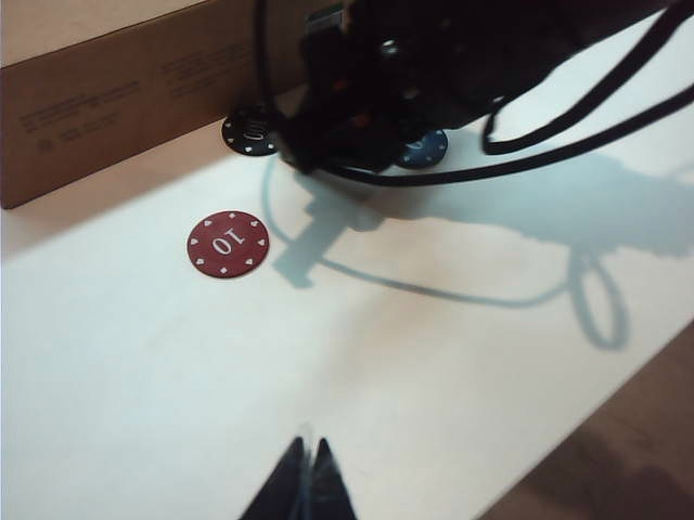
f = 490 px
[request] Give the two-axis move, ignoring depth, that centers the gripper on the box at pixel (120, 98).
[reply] Left: 10.7 cm, then up: 3.2 cm
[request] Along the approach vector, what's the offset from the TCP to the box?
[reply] 18.4 cm
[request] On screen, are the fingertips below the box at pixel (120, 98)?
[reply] Yes
